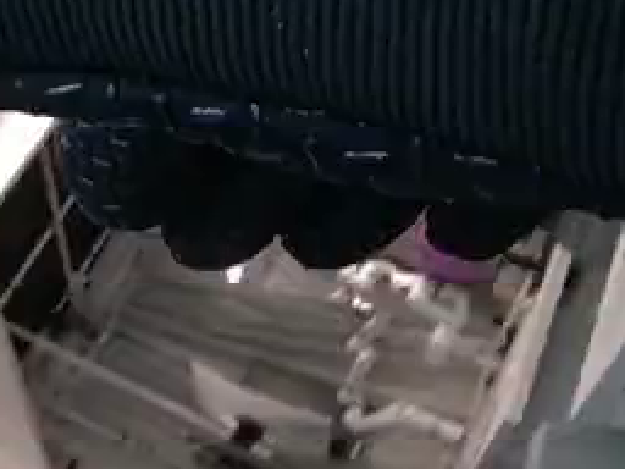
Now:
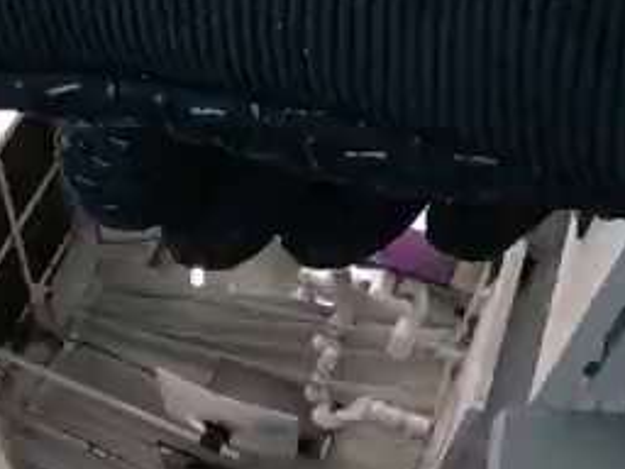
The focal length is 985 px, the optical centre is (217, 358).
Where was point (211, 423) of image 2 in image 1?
[243, 421]
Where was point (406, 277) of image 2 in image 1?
[447, 283]
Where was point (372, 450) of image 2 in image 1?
[402, 456]
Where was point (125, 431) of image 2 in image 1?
[157, 424]
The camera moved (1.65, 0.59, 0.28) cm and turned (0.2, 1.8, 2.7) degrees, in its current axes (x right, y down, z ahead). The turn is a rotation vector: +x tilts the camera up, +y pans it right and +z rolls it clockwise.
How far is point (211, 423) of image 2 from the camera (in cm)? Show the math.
Same point in image 1: (243, 421)
Lens distortion: small
Without the rotation = (243, 421) rotated by (-0.2, -1.8, -2.7) degrees = (215, 424)
Parallax in x = 215 - 211 = 4 px, too small to triangulate
Depth by eye: about 378.2 cm
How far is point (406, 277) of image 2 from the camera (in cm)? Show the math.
Same point in image 1: (447, 283)
Lens distortion: small
Without the rotation = (447, 283) rotated by (-0.2, -1.8, -2.7) degrees = (411, 277)
Parallax in x = 411 - 406 = 5 px, too small to triangulate
Depth by eye: about 382.9 cm
